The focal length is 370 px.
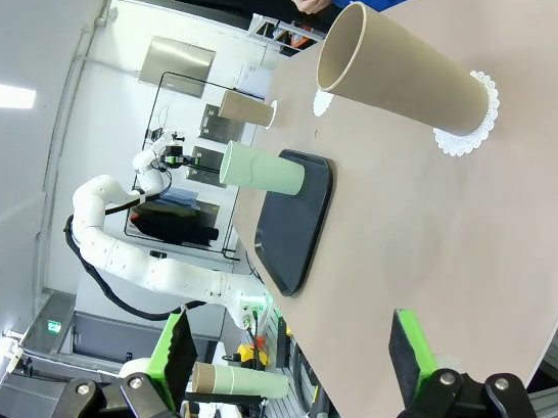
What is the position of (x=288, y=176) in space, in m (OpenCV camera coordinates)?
(0.019, -0.064, 0.729)

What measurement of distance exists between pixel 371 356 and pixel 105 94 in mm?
4424

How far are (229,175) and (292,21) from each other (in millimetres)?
2238

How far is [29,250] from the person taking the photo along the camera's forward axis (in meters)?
3.587

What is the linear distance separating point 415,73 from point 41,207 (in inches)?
178.50

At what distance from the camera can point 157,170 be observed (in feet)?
4.643

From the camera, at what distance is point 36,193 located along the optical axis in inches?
138.16

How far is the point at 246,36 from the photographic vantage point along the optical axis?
4.297 meters

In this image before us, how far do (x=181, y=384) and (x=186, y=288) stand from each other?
3.413 ft

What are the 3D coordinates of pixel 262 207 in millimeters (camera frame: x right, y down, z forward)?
(-43, -3, 940)

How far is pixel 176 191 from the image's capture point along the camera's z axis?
4.297 meters

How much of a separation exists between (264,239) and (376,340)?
51.3 cm

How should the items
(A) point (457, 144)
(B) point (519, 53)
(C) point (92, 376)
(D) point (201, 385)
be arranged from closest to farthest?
1. (B) point (519, 53)
2. (A) point (457, 144)
3. (D) point (201, 385)
4. (C) point (92, 376)

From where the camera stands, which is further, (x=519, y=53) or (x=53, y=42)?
(x=53, y=42)

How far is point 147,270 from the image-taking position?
109.7 cm

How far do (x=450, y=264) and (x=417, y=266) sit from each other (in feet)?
0.163

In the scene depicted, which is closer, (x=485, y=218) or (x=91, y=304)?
(x=485, y=218)

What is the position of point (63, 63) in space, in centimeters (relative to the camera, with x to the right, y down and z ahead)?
(-225.4, -153.4, 323.6)

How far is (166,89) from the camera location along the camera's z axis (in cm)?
412.9

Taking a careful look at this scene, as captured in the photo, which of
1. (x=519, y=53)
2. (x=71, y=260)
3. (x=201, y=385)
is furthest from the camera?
(x=71, y=260)

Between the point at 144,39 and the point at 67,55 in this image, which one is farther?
the point at 144,39

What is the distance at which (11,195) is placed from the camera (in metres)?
2.821

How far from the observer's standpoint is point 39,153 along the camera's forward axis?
3335 millimetres
